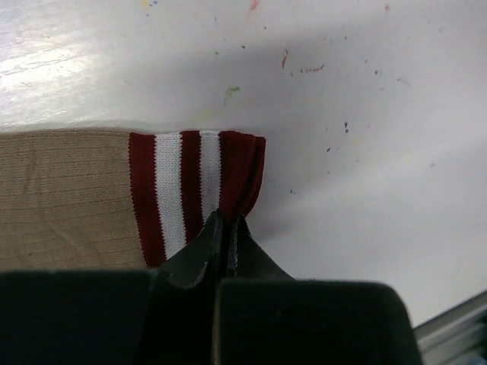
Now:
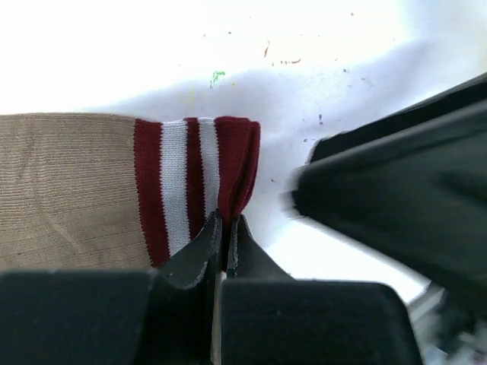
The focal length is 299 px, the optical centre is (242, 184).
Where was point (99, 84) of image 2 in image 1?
[115, 111]
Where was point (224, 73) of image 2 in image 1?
[238, 89]
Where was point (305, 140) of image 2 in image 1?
[328, 149]
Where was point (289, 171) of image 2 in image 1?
[309, 181]
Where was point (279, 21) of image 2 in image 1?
[299, 27]
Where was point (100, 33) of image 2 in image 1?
[114, 62]
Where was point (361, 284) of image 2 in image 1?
on the gripper
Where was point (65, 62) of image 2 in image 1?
[84, 93]
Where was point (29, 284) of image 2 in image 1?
on the gripper
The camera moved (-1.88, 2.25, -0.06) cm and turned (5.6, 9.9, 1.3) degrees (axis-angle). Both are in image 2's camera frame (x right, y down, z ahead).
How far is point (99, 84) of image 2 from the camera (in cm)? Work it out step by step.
Same point in image 1: (115, 111)
Lens distortion: small
Without the rotation = (115, 111) rotated by (-5.6, -9.9, -1.3) degrees = (50, 140)
Disparity in y = 140 - 84 = 56 px
Pixels from centre = 140 - 184 = -44 px
Depth = (focal length * move down - pixels from centre * move ahead) / disparity = (299 * 2.25 - (-44) * (-0.06)) / 56 = (672.75 - 2.64) / 56 = 670.11 / 56 = 12.0 cm
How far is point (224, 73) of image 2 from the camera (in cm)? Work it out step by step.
Same point in image 1: (238, 89)
Lens distortion: small
Without the rotation = (238, 89) rotated by (-5.6, -9.9, -1.3) degrees = (185, 120)
Disparity in y = 120 - 73 = 47 px
Pixels from centre = 120 - 184 = -64 px
Depth = (focal length * move down - pixels from centre * move ahead) / disparity = (299 * 2.25 - (-64) * (-0.06)) / 47 = (672.75 - 3.84) / 47 = 668.91 / 47 = 14.2 cm
